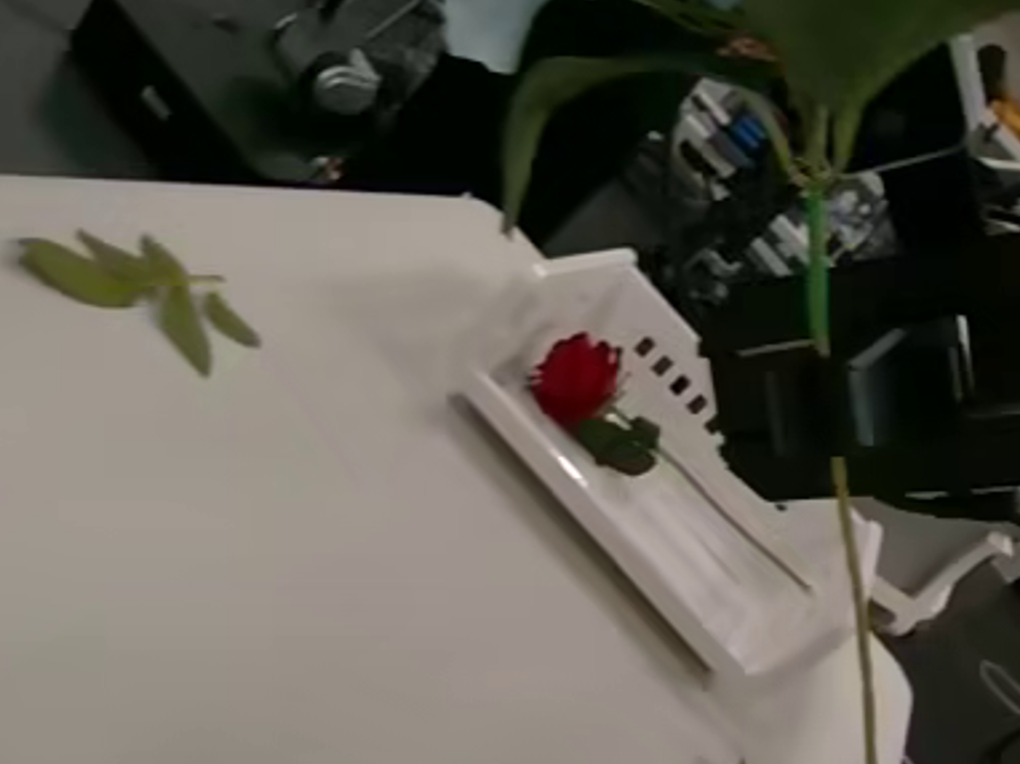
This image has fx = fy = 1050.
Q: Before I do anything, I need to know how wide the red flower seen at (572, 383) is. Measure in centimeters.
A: Close to 6.5 cm.
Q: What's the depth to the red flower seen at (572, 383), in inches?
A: Estimated at 34.7 in.
